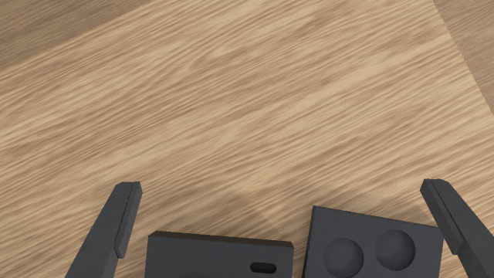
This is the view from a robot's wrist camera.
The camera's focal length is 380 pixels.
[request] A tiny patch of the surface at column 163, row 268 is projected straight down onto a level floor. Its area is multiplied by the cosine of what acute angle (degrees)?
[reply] 0°
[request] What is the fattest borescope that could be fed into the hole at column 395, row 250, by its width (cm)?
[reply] 3.2cm
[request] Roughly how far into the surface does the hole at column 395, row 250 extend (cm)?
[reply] 0.5cm
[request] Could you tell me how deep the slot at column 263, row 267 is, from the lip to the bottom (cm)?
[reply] 1.2cm
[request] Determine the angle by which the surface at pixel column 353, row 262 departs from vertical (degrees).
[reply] 90°
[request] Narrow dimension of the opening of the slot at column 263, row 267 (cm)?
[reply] 0.8cm
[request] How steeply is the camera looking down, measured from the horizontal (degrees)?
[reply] 86°
